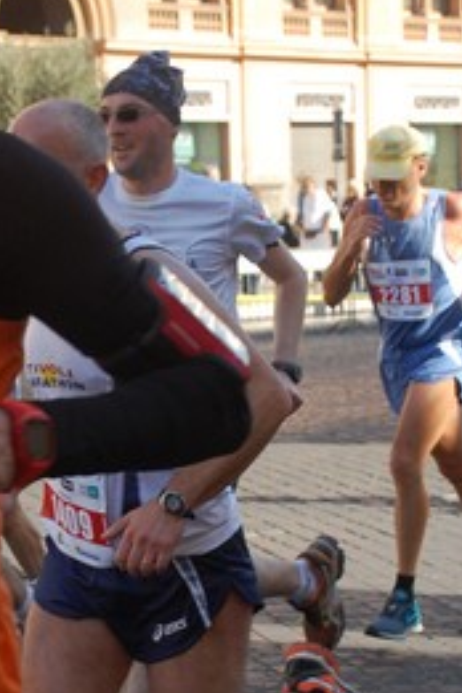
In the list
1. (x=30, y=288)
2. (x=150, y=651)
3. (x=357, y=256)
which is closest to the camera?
(x=30, y=288)

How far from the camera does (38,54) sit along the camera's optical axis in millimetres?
34416

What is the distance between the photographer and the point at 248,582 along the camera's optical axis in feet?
13.2

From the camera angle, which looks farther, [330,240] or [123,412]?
[330,240]

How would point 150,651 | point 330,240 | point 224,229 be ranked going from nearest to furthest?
point 150,651
point 224,229
point 330,240

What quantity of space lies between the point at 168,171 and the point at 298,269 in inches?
39.4

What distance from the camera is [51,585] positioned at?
3945mm

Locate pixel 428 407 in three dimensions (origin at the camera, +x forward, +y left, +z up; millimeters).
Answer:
(7385, -784, -244)

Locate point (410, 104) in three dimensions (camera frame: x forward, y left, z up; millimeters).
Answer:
(45789, -4369, 5900)

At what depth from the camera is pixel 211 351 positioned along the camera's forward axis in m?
2.26

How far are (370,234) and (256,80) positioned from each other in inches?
1359

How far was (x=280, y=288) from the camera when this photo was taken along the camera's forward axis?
586cm

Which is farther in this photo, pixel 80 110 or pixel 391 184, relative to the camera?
pixel 391 184

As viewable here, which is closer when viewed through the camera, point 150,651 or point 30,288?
point 30,288

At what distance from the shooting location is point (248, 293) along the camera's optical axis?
27.3m

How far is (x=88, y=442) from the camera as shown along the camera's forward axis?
6.97 ft

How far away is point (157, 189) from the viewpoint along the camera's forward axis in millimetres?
4865

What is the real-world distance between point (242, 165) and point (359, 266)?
3328 centimetres

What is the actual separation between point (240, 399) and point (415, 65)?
145 ft

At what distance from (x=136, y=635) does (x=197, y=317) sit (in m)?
1.70

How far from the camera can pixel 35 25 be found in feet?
129

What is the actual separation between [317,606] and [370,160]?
7.47ft

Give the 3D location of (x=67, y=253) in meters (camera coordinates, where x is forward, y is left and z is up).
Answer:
(2.12, 0.19, 0.11)
